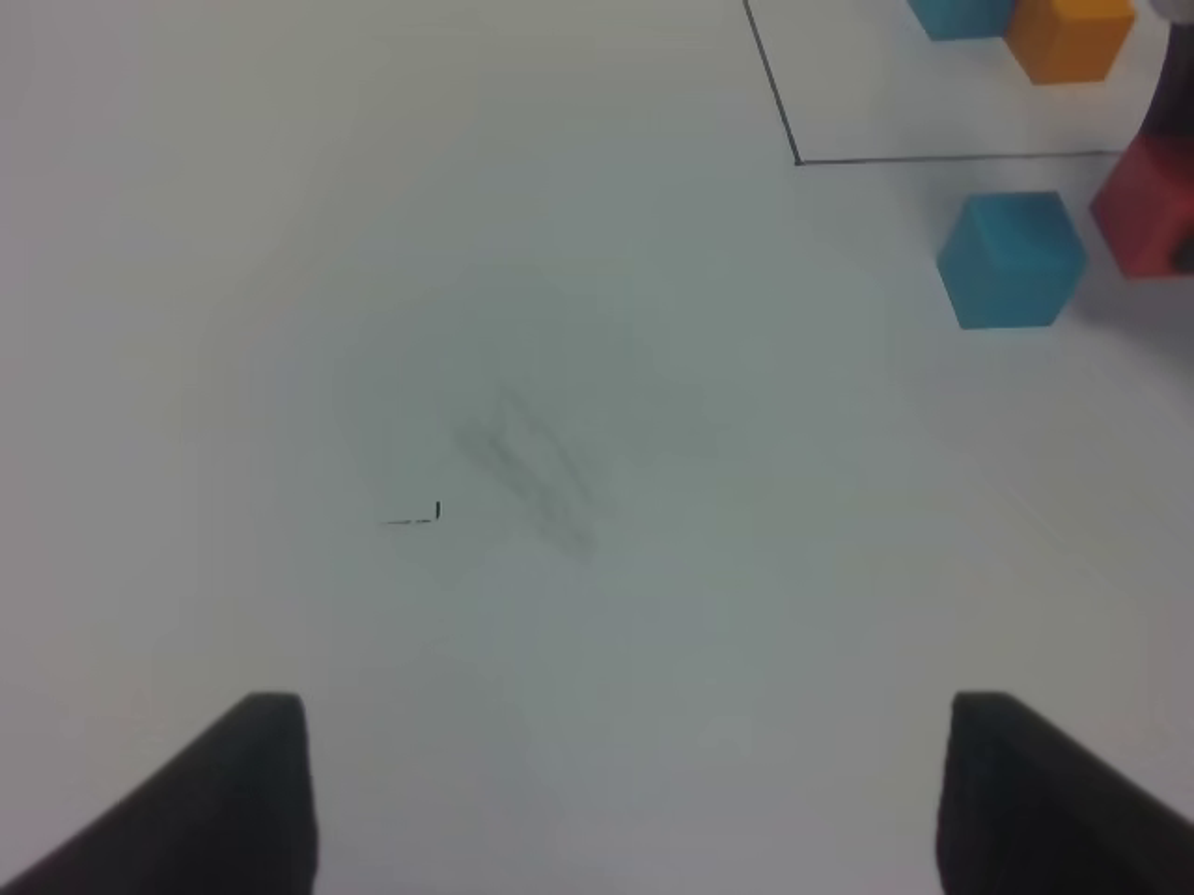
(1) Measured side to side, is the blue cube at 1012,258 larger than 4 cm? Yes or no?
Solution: Yes
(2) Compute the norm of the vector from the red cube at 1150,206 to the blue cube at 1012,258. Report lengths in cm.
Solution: Roughly 5 cm.
